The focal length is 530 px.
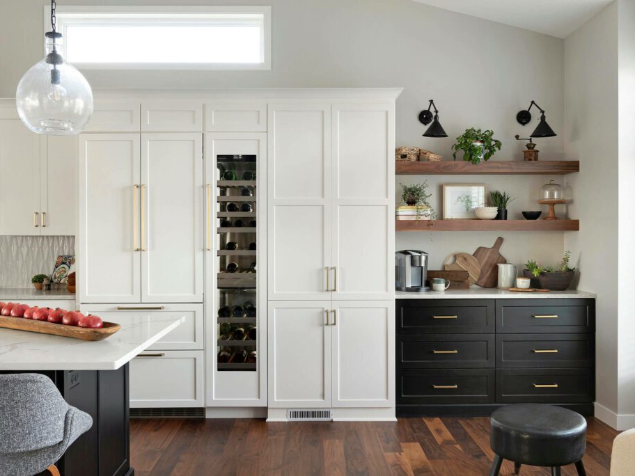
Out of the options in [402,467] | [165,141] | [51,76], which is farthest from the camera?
[165,141]

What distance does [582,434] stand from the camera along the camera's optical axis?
2.30 metres

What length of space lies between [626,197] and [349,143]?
6.15 ft

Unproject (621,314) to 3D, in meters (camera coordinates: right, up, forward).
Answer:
(2.00, -0.50, 3.53)

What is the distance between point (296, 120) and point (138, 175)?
117cm

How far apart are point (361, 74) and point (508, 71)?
119 cm

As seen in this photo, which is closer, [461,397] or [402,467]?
[402,467]

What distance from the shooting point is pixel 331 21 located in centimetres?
422

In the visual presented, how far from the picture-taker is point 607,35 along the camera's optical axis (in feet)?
12.0

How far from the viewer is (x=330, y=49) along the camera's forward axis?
422cm

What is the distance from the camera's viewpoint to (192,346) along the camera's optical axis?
3723 millimetres

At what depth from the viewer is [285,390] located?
146 inches

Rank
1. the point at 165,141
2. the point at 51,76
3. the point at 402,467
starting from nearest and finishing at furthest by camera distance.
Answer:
the point at 51,76 → the point at 402,467 → the point at 165,141

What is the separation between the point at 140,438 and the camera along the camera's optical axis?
3413 mm

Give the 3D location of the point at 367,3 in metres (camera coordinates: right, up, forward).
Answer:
(0.40, 1.87, 4.24)

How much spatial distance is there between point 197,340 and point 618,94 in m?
3.30

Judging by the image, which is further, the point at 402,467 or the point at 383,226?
the point at 383,226

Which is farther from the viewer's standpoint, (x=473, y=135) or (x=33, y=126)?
(x=473, y=135)

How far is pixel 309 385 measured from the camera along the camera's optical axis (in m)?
3.71

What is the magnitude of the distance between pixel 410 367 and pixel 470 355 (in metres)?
0.43

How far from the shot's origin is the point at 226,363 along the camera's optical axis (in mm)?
3740

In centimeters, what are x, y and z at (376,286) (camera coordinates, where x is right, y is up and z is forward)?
(41, -34, 371)

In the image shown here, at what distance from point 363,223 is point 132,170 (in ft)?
5.42
